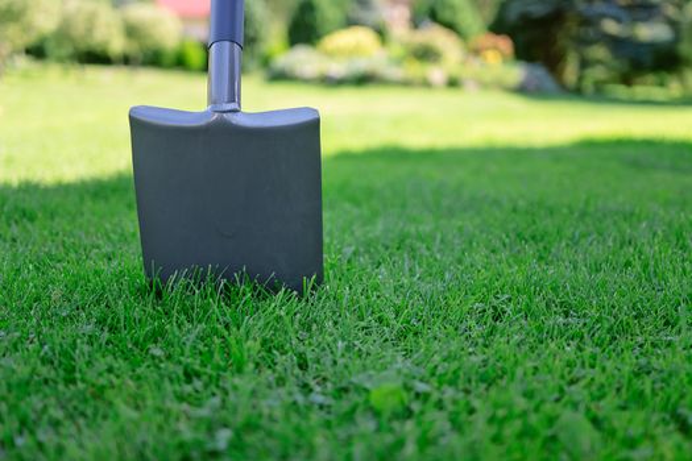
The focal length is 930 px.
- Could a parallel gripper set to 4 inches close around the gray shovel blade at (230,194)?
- No
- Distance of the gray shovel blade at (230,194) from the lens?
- 94.6 centimeters from the camera.
